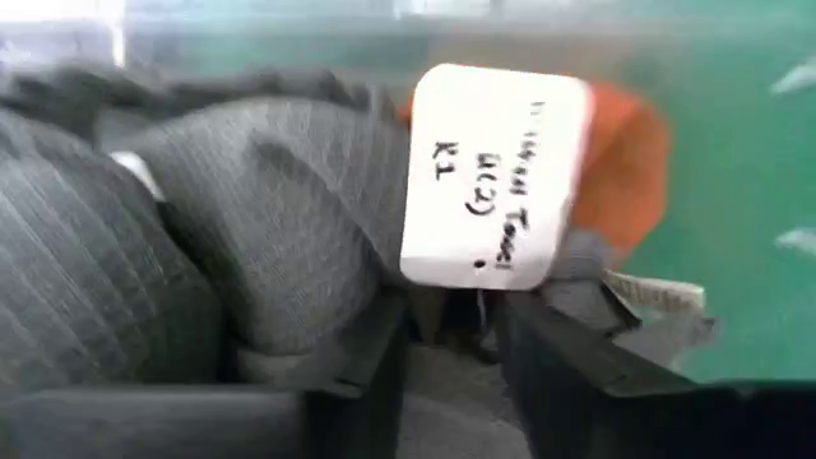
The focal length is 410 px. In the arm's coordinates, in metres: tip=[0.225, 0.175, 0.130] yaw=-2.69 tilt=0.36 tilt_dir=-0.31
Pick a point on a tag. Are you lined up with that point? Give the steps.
Tag: pixel (497, 179)
Where the gripper would land: (450, 305)
Error right in the picture ≈ 0.013 m
Error up in the picture ≈ 0.033 m
Picture right, in the arm's axes = (cos(yaw), sin(yaw)) = (cos(-2.69), sin(-2.69)) = (-0.900, -0.436)
Picture up, in the arm's axes = (-sin(yaw), cos(yaw)) = (0.436, -0.900)
Move = error right · picture right + error up · picture up = 0.013 · (-0.900, -0.436) + 0.033 · (0.436, -0.900) = (0.003, -0.035) m
Target = tip + move = (0.225, 0.175) + (0.003, -0.035) = (0.228, 0.140) m
Length of the move = √(0.003² + (-0.035)²) = 0.035 m
Lined up (within 0.02 m)? 0.035 ≥ 0.02, so no
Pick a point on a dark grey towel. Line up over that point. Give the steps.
Dark grey towel: pixel (293, 217)
Where the gripper would land: (450, 305)
Error right in the picture ≈ -0.032 m
Error up in the picture ≈ 0.025 m
Picture right, in the arm's axes = (cos(yaw), sin(yaw)) = (cos(-2.69), sin(-2.69)) = (-0.900, -0.436)
Picture up, in the arm's axes = (-sin(yaw), cos(yaw)) = (0.436, -0.900)
Move = error right · picture right + error up · picture up = -0.032 · (-0.900, -0.436) + 0.025 · (0.436, -0.900) = (0.040, -0.009) m
Target = tip + move = (0.225, 0.175) + (0.040, -0.009) = (0.265, 0.166) m
Length of the move = √(0.040² + (-0.009)²) = 0.041 m
Already lined up (within 0.02 m)? 0.041 ≥ 0.02, so no
